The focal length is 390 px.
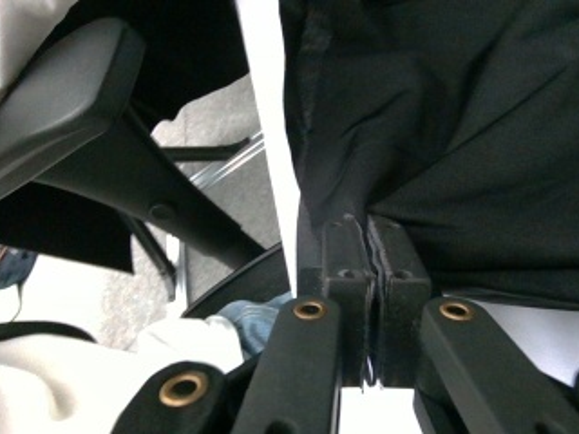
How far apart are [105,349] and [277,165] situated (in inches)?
7.64

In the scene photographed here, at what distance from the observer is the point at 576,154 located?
0.318 ft

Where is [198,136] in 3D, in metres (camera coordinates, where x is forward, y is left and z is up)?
(1.508, 0.340, 0.303)

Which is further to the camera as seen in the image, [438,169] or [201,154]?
[201,154]

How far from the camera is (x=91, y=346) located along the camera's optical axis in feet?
0.961

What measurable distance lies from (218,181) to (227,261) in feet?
3.028

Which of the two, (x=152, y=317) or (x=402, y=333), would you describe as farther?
(x=152, y=317)

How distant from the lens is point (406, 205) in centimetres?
10.9

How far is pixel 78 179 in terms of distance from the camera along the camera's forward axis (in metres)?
0.347

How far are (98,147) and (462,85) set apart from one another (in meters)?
0.285

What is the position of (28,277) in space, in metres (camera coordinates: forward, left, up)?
(2.025, 1.279, -0.298)

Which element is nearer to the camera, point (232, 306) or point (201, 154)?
point (232, 306)

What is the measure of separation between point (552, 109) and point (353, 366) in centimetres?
9.0

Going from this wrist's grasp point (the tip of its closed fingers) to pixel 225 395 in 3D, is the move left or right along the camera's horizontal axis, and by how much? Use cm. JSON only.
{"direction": "left", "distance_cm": 2.6}

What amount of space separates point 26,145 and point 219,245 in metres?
0.228

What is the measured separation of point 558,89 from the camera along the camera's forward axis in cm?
10.6

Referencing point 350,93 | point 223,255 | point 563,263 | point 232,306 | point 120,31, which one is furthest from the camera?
point 223,255

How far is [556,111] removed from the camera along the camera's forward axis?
0.104 meters

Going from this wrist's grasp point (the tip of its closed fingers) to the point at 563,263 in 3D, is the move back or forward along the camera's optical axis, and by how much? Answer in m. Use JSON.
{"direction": "back", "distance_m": 0.022}

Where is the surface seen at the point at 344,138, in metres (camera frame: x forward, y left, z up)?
(0.129, -0.018, 0.026)

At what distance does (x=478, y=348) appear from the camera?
0.058 metres

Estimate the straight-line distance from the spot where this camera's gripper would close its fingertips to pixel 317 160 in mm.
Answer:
31

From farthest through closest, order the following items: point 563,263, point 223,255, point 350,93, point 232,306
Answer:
point 223,255, point 232,306, point 350,93, point 563,263

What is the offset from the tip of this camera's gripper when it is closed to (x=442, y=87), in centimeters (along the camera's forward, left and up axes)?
(2.2, -3.6, 5.2)

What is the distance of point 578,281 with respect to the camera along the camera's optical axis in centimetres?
8.8

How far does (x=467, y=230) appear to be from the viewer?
0.099 metres

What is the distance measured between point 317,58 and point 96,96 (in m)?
0.151
